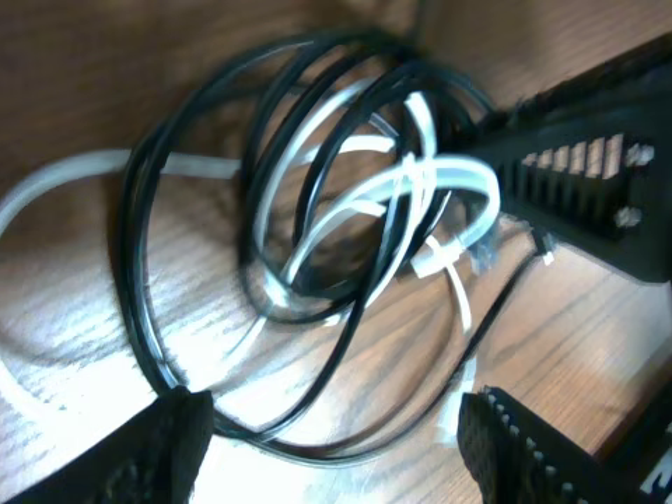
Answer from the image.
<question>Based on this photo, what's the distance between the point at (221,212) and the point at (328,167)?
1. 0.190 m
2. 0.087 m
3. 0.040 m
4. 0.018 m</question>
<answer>3</answer>
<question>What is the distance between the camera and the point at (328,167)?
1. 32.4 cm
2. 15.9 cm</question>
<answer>2</answer>
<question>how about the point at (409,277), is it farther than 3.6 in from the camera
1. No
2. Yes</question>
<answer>2</answer>
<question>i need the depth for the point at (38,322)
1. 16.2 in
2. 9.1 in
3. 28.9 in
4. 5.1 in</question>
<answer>4</answer>
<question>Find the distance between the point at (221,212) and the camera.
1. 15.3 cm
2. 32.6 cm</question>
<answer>1</answer>
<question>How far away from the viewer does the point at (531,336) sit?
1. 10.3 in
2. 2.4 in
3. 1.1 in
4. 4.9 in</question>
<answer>1</answer>
